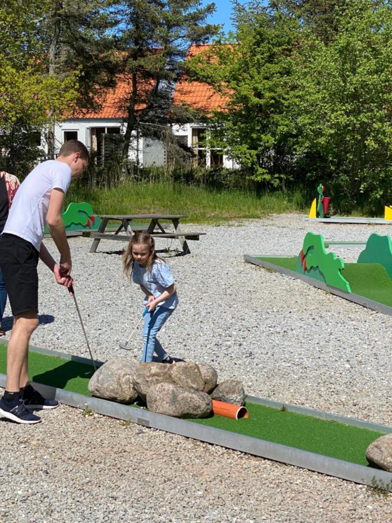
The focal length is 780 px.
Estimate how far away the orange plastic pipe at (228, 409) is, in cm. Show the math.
Endpoints: (212, 406), (248, 415)
Physical size ≈ 25.4 cm
Apparent size = √((248 - 212)² + (415 - 406)²) = 37 px
Depth = focal length · physical size / apparent size = 780 · 25.4 / 37 = 535.5 cm
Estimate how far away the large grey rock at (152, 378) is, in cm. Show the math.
Endpoints: (132, 381), (173, 381)
Physical size ≈ 28.4 cm
Apparent size = 173 - 132 = 41 px
Depth = focal length · physical size / apparent size = 780 · 28.4 / 41 = 540.3 cm
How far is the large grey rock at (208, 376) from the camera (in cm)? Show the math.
Endpoints: (202, 363), (210, 394)
Physical size ≈ 22.5 cm
Apparent size = √((210 - 202)² + (394 - 363)²) = 32 px
Depth = focal length · physical size / apparent size = 780 · 22.5 / 32 = 548.4 cm
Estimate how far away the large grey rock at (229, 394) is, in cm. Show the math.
Endpoints: (210, 395), (245, 395)
Physical size ≈ 24.8 cm
Apparent size = 245 - 210 = 35 px
Depth = focal length · physical size / apparent size = 780 · 24.8 / 35 = 552.7 cm
